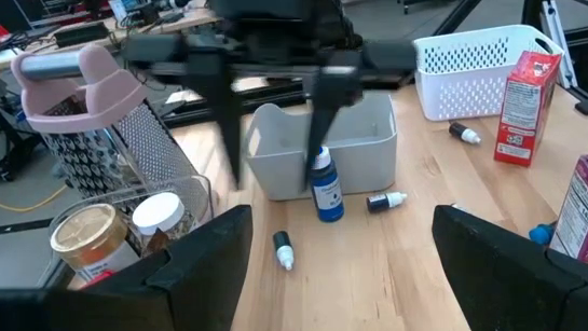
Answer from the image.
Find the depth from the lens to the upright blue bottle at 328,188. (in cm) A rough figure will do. 39
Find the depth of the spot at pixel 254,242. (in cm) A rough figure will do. 42
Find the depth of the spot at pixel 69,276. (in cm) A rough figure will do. 45
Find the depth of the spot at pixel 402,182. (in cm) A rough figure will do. 45
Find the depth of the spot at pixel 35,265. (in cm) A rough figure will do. 177
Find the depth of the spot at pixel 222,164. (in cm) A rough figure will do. 57
